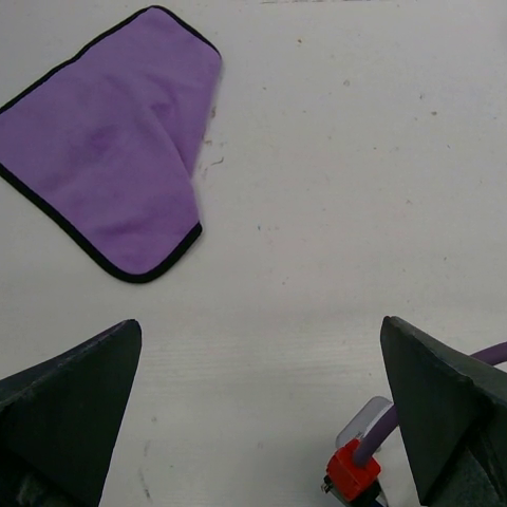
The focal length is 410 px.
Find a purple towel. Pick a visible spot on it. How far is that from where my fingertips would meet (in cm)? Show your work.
Where the fingertips would meet: at (261, 325), depth ≈ 14.8 cm
Purple towel: at (98, 142), depth ≈ 44.2 cm
Forward = object depth - fingertip depth = 44.2 - 14.8 = 29.4 cm
Right of the fingertips ≈ -19.3 cm
Down from the fingertips ≈ -14.9 cm
Total distance = √(forward² + right² + down²) = √(29.4² + (-19.3)² + (-14.9)²) = 38.2 cm
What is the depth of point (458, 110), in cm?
47.8
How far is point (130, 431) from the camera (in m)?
0.34
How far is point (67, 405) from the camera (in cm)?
9.5
